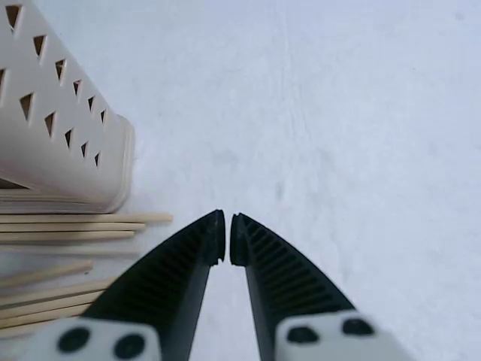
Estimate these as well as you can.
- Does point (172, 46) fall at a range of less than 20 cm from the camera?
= no
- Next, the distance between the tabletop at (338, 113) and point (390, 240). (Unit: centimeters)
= 9.5
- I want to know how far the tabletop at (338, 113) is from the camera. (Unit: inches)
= 9.8
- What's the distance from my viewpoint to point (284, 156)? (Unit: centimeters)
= 24.0
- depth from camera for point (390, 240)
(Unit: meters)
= 0.223
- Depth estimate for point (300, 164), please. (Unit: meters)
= 0.238
